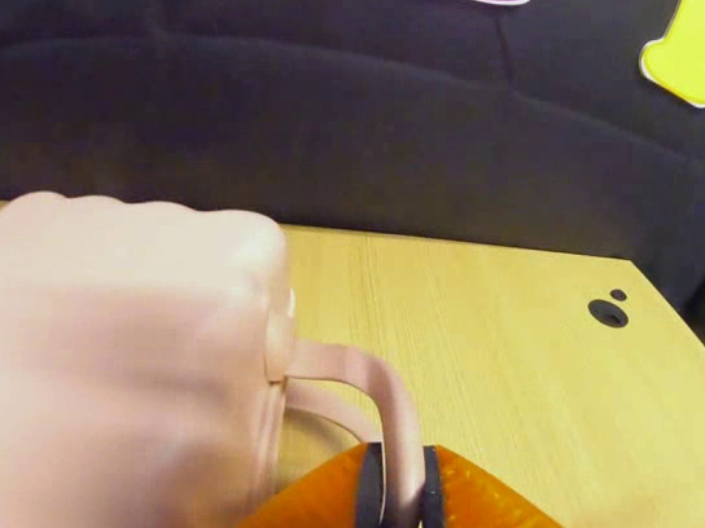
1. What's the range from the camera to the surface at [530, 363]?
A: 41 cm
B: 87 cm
A: 41 cm
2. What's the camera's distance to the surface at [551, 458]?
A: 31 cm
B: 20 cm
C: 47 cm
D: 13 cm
A: 31 cm
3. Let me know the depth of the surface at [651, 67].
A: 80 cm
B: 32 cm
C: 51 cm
B: 32 cm
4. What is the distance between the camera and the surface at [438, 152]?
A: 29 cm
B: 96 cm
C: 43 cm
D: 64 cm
C: 43 cm
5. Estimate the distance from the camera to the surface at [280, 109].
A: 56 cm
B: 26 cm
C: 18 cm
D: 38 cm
D: 38 cm
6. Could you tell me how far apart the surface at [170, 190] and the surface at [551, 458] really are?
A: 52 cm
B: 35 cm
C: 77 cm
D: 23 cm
A: 52 cm
